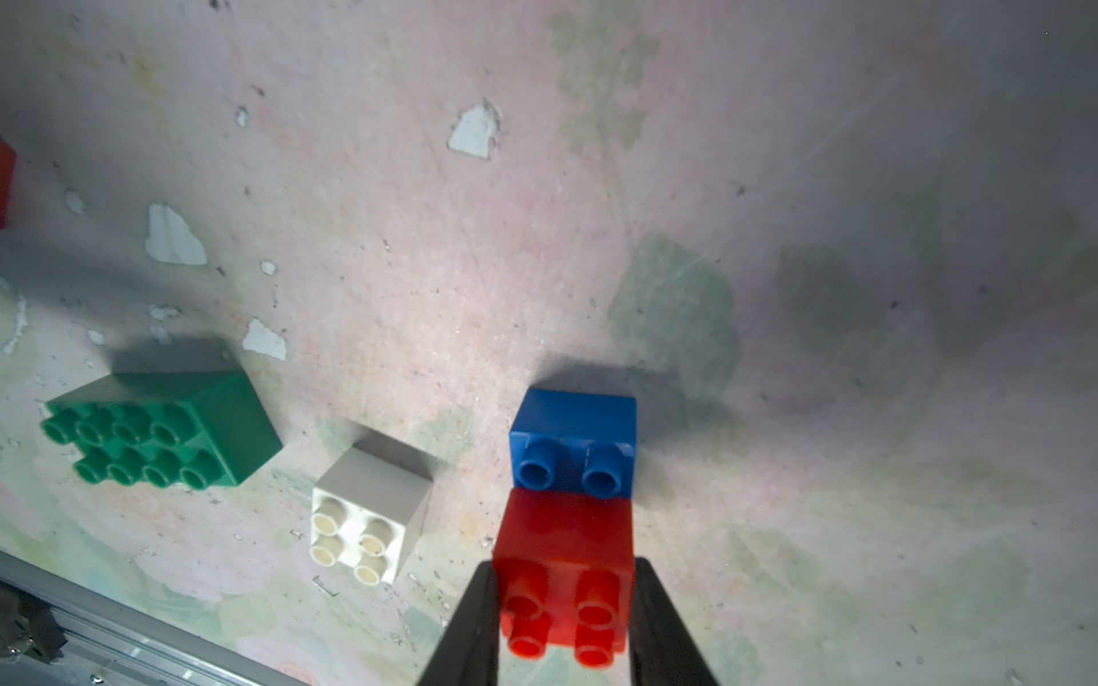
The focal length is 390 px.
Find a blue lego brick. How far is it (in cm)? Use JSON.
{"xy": [573, 432], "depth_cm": 9.4}
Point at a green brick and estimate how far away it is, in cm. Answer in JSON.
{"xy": [162, 430], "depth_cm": 12.1}
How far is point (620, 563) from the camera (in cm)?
8.2
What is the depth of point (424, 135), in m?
0.091
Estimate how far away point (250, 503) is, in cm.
16.6
